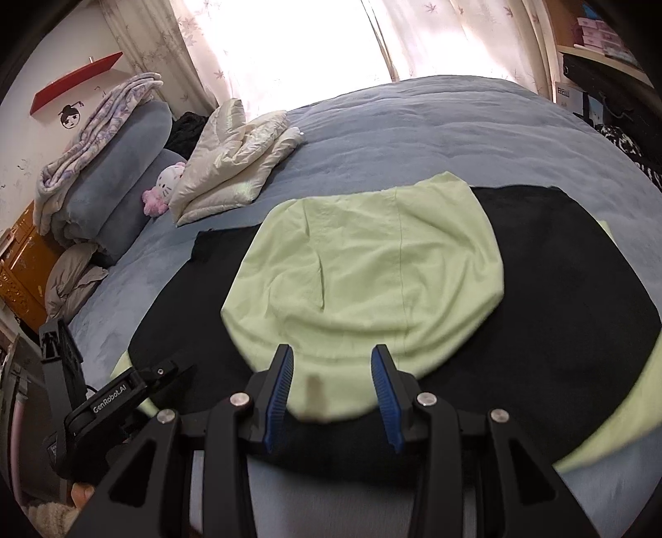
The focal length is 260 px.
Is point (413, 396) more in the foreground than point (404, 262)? yes
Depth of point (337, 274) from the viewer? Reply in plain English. Roughly 22.0 centimeters from the viewpoint.
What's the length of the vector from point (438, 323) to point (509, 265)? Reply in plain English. The distance is about 9.1 centimeters.
